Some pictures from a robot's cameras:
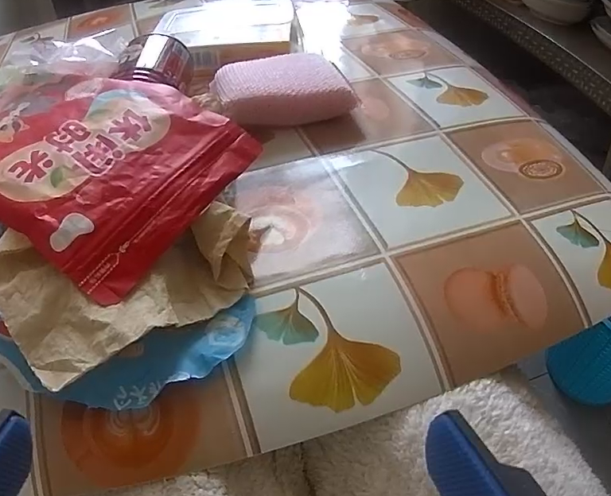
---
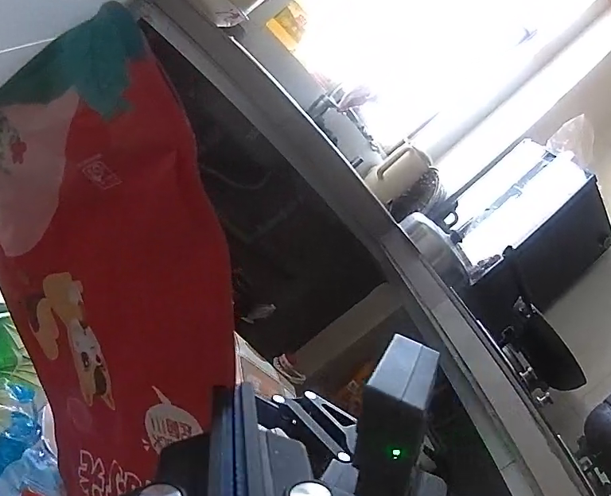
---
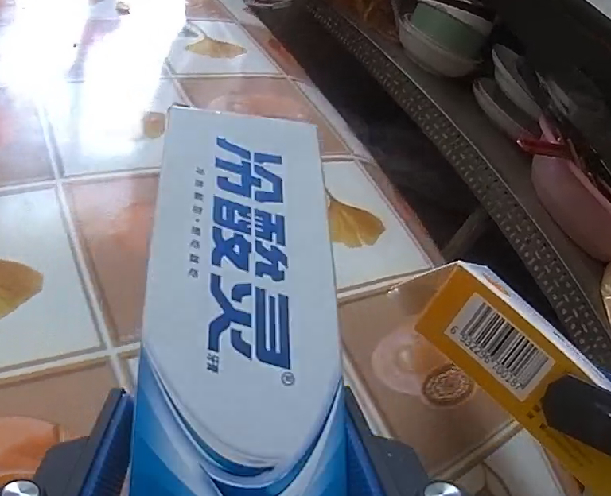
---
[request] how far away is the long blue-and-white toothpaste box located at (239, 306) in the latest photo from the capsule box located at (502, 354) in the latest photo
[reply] About 0.104 m.
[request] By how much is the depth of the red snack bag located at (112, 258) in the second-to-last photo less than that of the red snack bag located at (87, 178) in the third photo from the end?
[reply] 0.096 m.
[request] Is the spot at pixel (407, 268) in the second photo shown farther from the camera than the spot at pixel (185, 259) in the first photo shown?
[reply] Yes.
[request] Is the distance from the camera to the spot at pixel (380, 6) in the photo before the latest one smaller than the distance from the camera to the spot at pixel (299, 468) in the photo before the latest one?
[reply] No.
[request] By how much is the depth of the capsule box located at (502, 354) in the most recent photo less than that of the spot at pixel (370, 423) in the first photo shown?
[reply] 0.051 m.
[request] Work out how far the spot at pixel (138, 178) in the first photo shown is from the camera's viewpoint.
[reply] About 0.233 m.
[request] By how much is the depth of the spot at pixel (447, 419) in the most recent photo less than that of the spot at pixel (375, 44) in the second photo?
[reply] 1.577 m.
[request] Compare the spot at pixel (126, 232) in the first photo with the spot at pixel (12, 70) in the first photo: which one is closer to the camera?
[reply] The spot at pixel (126, 232) in the first photo.
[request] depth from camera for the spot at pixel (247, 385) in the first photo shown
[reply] About 0.211 m.
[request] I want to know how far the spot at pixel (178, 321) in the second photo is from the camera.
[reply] About 0.122 m.
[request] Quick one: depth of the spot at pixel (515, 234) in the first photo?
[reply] About 0.272 m.
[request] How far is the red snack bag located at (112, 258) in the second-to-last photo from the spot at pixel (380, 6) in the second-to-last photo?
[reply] About 1.902 m.
